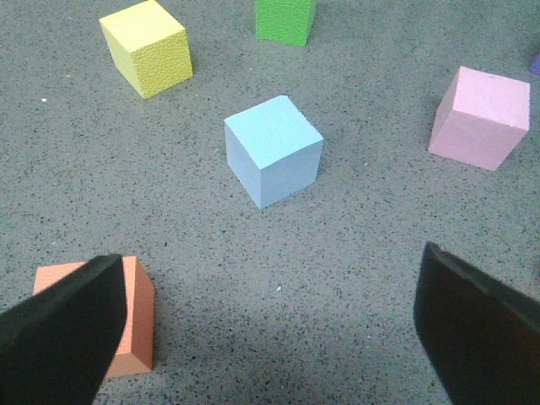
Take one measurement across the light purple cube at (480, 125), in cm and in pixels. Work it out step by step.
Actual size: about 8.1 cm
Edges: (471, 164), (494, 75)
Size in pixels = sqrt((494 - 471)^2 + (164 - 75)^2) = 92 px
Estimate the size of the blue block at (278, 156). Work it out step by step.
Actual size: about 8.2 cm
Edges: (254, 106), (295, 191)
Size in pixels = sqrt((295 - 254)^2 + (191 - 106)^2) = 94 px
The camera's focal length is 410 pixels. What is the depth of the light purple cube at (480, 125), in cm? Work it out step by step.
Distance = focal length * actual size / size in pixels = 410 * 8.1 / 92 = 36.1 cm
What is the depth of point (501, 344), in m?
0.072
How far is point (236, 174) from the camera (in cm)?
37.4
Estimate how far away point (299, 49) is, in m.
0.479
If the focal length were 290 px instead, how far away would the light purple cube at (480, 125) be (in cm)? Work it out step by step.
Distance = focal length * actual size / size in pixels = 290 * 8.1 / 92 = 25.5 cm
